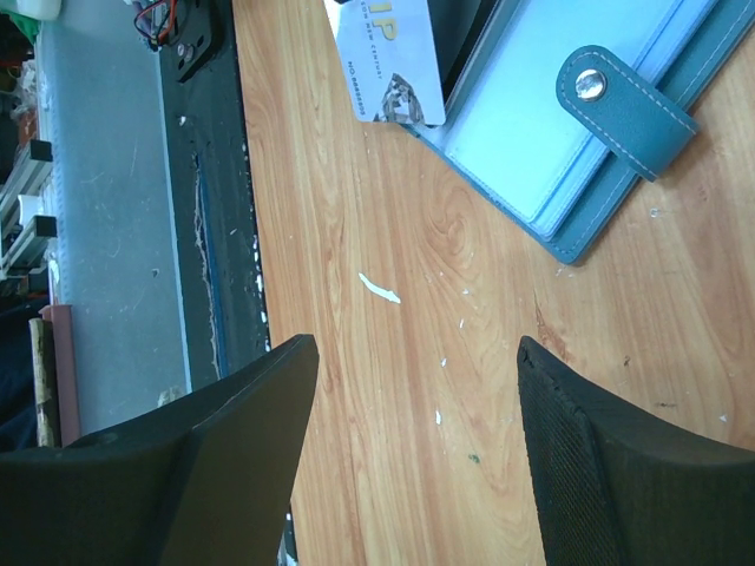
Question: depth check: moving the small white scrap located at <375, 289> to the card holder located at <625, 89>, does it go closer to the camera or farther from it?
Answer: closer

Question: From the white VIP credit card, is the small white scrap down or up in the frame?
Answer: down

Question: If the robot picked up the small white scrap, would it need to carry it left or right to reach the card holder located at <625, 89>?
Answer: right

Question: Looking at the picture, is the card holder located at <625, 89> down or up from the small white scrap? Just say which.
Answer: up

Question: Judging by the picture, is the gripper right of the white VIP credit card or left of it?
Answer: right

